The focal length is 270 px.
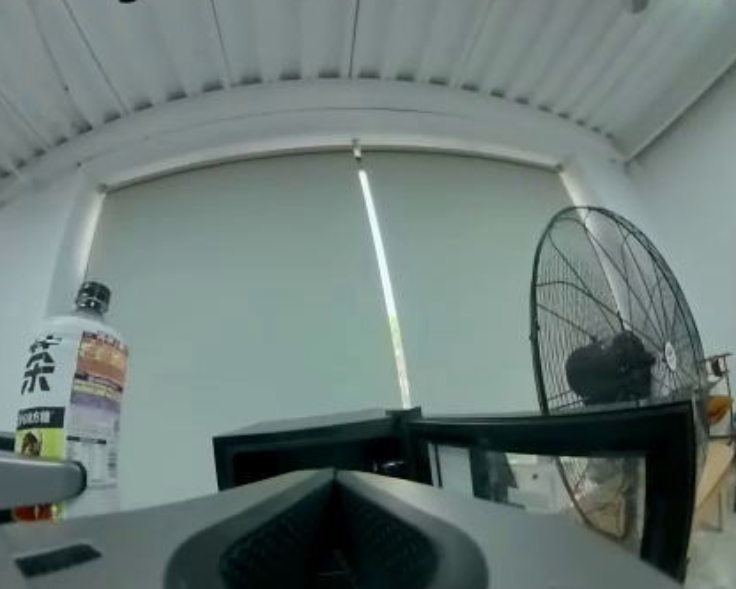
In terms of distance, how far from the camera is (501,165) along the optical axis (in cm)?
197.3

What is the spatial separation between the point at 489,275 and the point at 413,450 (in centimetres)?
135.5

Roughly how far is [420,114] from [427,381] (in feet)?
5.664

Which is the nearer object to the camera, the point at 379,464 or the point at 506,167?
the point at 379,464

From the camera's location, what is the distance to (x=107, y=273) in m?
1.217

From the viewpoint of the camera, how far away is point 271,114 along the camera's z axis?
5.013ft

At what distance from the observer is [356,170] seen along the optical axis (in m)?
1.696

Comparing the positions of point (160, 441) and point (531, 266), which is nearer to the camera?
point (160, 441)

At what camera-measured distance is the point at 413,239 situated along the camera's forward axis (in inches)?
61.10

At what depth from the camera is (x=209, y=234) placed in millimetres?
1389

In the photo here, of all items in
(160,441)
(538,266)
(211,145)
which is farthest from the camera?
(211,145)

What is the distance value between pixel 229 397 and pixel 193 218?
1.089 m

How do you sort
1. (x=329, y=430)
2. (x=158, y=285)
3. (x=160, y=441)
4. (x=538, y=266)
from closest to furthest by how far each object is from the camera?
(x=329, y=430)
(x=538, y=266)
(x=160, y=441)
(x=158, y=285)

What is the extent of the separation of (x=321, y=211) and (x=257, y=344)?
2.748ft

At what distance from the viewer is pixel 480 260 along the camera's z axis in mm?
1576

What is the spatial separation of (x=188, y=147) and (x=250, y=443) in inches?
75.37

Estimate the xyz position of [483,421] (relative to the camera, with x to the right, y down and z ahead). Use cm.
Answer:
(14.6, 15.0, 29.4)

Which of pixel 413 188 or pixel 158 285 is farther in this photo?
pixel 413 188

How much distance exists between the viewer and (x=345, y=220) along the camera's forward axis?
5.035 feet

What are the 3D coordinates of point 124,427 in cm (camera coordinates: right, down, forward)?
(-125.0, 64.5, 93.3)

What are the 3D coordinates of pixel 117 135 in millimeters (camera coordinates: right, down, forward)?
(-1638, -1185, 1273)

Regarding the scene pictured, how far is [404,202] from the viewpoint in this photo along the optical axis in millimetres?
1649

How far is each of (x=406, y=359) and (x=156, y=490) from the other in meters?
1.443
